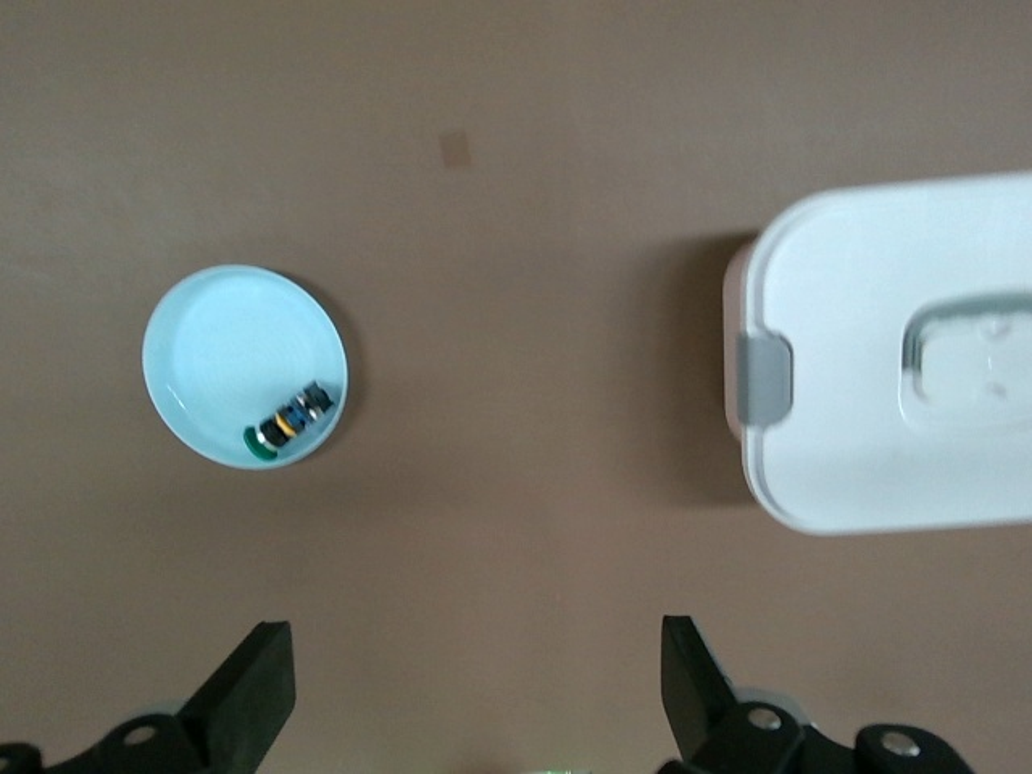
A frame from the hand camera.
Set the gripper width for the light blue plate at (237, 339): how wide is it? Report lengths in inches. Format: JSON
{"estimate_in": 7.3}

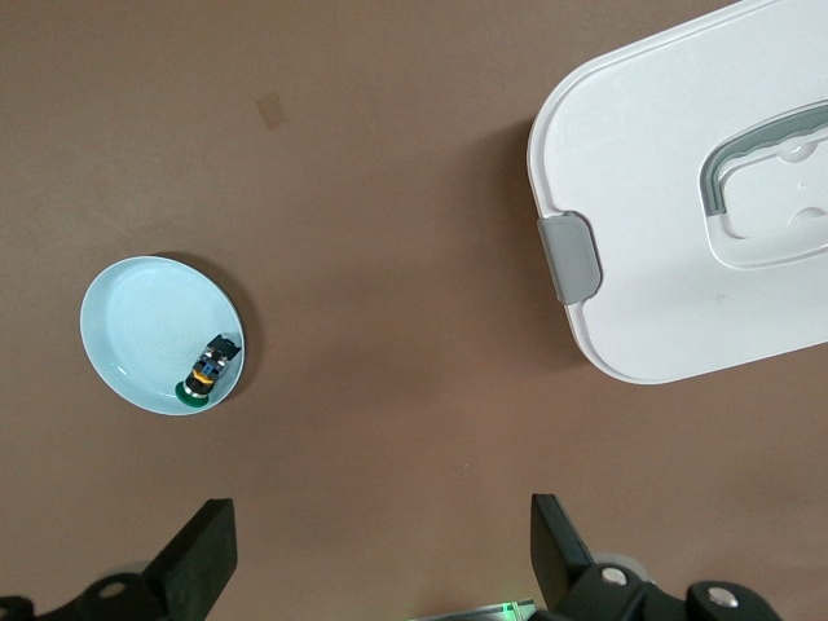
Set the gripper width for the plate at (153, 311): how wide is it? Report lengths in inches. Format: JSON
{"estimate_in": 7.3}

